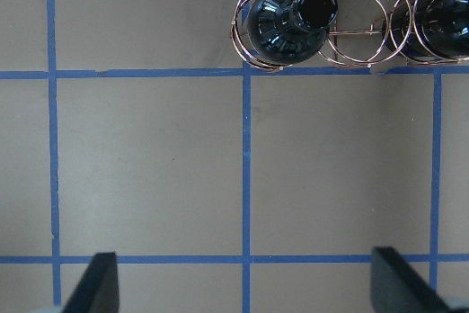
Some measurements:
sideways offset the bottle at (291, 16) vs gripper 4.3cm right to line up with the bottle at (291, 16).
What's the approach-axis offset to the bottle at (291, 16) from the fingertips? 13.3cm.
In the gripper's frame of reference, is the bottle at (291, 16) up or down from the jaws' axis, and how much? Go 10.8cm up.
